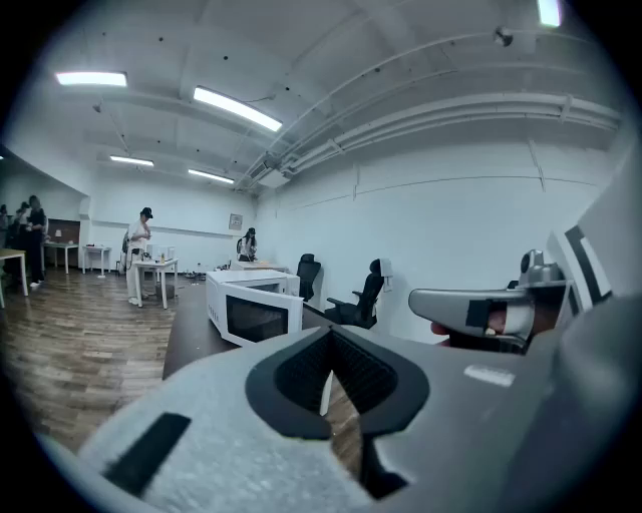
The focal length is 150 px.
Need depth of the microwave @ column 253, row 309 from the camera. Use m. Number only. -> 0.48
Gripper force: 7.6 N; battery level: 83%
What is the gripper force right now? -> The gripper force is 7.6 N.
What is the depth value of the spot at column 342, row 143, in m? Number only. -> 1.96
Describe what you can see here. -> A gripper is held in front of a table with a white appliance on it, in a large room with white walls, a wooden floor, office chairs and several people in the background.
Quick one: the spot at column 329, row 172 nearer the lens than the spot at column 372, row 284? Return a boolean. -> false
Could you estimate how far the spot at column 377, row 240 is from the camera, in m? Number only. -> 2.01
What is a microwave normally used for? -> It is used for heating or cooking food.
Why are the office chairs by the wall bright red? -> They aren't red; they're black.
